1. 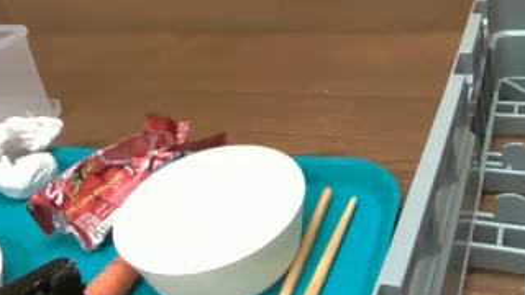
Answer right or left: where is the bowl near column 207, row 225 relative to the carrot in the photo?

Right.

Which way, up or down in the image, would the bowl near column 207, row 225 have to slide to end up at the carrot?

Down.

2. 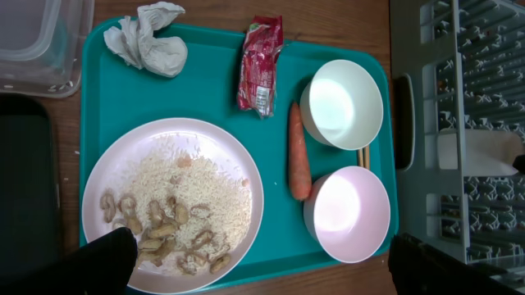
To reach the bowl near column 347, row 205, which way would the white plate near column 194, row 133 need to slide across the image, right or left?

Right.

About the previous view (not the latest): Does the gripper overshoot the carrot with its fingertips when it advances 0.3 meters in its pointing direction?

Yep.

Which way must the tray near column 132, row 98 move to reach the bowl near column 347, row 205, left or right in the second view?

Right.

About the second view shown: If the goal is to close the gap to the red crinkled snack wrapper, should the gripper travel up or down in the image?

Up.

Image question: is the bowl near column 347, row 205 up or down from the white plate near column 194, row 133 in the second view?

Down.

